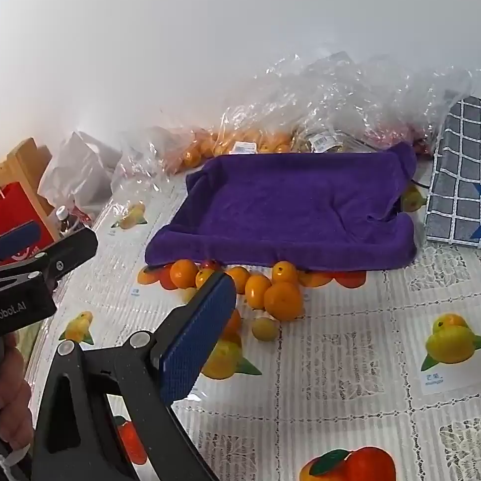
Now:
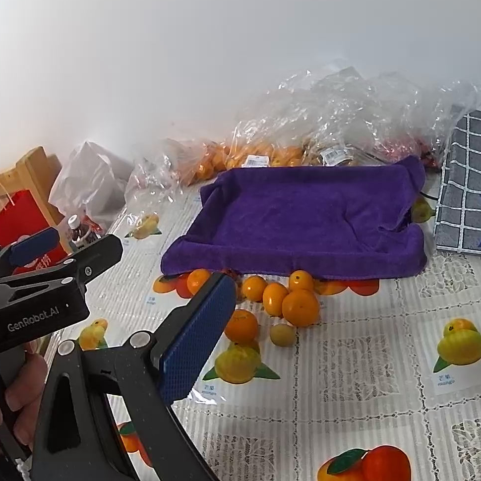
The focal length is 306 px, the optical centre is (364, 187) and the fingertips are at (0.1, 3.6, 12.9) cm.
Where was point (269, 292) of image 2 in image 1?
[251, 283]
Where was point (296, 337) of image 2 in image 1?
[279, 331]
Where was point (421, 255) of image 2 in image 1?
[410, 246]
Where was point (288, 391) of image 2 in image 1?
[270, 388]
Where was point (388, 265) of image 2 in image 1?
[375, 256]
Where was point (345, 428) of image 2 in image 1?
[328, 428]
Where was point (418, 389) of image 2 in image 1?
[405, 389]
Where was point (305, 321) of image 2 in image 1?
[288, 315]
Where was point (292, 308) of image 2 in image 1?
[274, 301]
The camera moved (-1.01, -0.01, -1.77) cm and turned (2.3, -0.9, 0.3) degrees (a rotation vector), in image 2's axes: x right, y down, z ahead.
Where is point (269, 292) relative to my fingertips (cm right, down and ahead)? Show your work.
Same point in image 1: (251, 283)
Lens distortion: too large to triangulate
Estimated depth ~ 33.1 cm
Right of the camera ~ -11.1 cm
Down from the camera ~ 12.2 cm
From the fingertips = (right, down, depth) - fingertips = (-11.1, 12.2, 33.1) - (0.1, 3.6, 12.9) = (-11.2, 8.6, 20.2) cm
Between the fingers? no
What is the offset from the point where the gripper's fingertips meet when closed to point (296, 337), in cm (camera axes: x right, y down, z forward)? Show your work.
Same point in image 1: (279, 331)
Lens distortion: too large to triangulate
Estimated depth ~ 30.9 cm
Right of the camera ~ -7.6 cm
Down from the camera ~ 16.9 cm
From the fingertips = (right, down, depth) - fingertips = (-7.6, 16.9, 30.9) - (0.1, 3.6, 12.9) = (-7.7, 13.3, 18.0) cm
Between the fingers? no
